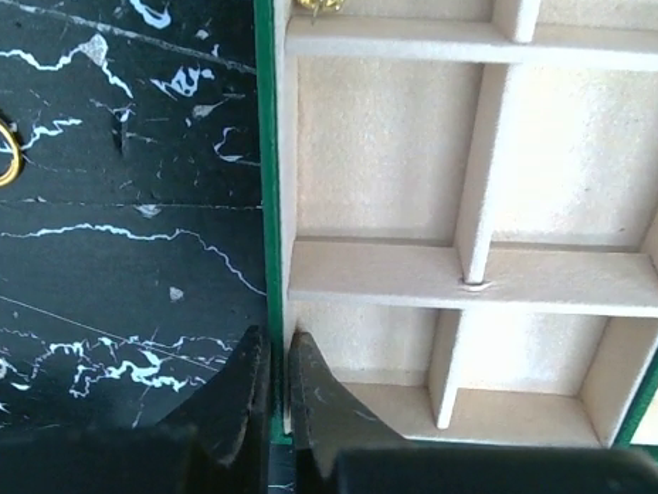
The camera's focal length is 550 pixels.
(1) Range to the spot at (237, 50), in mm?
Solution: About 119 mm.
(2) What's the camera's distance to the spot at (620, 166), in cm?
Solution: About 12.1 cm.
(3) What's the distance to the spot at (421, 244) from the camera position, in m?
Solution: About 0.133 m.
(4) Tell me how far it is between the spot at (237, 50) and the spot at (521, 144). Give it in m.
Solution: About 0.063 m.
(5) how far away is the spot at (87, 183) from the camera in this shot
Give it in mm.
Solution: About 138 mm.
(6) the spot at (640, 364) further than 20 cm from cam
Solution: Nope.
